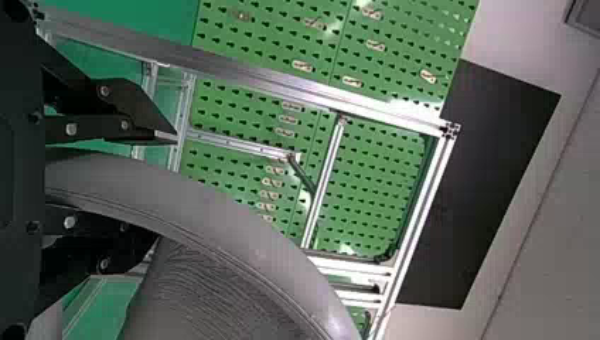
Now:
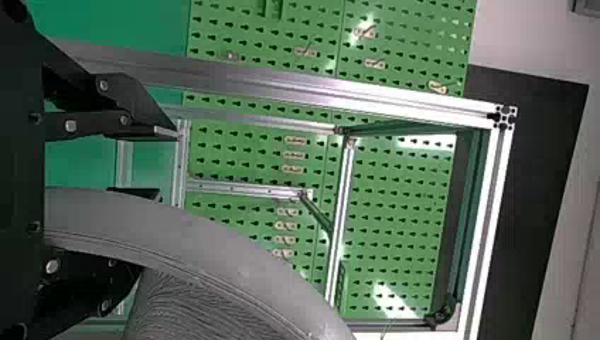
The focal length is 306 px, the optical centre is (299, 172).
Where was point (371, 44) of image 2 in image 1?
[375, 26]
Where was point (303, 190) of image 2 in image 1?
[292, 153]
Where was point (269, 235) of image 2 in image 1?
[255, 189]
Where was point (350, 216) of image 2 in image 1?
[330, 181]
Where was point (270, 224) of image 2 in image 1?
[258, 179]
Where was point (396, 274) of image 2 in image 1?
[362, 237]
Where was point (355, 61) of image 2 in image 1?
[358, 40]
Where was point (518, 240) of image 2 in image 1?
[471, 222]
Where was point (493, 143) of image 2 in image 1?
[439, 147]
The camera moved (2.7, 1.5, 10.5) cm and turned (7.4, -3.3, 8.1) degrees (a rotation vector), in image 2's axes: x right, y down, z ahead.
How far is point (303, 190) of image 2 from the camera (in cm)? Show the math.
Match in image 1: (292, 153)
Lens distortion: small
Corrected for the turn = (292, 153) rotated by (-7.4, 3.3, -8.1) degrees = (310, 192)
Shift in x = 310 - 303 = 7 px, too small to triangulate
Depth by eye ≈ 103.9 cm
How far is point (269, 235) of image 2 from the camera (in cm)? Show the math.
Match in image 1: (255, 189)
Lens distortion: small
Corrected for the turn = (255, 189) rotated by (-7.4, 3.3, -8.1) degrees = (278, 234)
Shift in x = 278 - 269 = 9 px, too small to triangulate
Depth by eye ≈ 107.3 cm
